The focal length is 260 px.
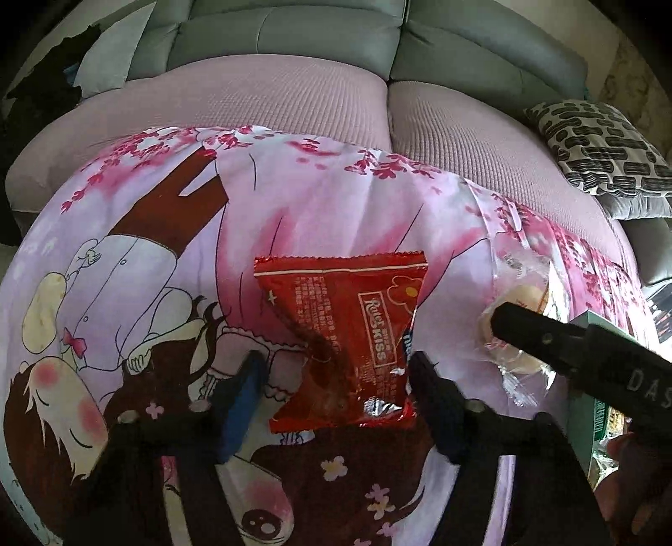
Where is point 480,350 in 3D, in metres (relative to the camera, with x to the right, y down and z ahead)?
(0.090, 0.039, 0.139)

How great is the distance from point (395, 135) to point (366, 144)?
9.8 centimetres

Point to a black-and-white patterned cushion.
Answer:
(605, 147)

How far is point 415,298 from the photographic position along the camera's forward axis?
10.0 centimetres

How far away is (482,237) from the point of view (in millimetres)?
187

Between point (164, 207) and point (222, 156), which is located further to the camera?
point (222, 156)

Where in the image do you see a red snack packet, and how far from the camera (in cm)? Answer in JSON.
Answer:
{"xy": [348, 344], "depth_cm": 8.6}

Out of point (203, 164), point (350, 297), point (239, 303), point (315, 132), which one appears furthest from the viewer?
point (315, 132)

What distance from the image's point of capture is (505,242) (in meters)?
0.193

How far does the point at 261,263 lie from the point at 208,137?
203mm

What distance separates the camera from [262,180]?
174 millimetres

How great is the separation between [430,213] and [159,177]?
0.227m

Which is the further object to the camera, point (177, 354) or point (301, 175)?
point (301, 175)

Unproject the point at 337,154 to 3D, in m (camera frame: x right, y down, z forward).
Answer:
(0.002, -0.120, 0.211)

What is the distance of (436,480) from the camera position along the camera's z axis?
99mm

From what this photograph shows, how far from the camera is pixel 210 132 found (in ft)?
0.699

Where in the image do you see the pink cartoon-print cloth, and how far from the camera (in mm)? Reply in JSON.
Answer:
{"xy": [176, 234], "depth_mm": 139}

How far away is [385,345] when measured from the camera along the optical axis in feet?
0.289

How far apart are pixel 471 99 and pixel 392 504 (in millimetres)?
823

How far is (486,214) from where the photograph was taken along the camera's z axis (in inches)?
8.21
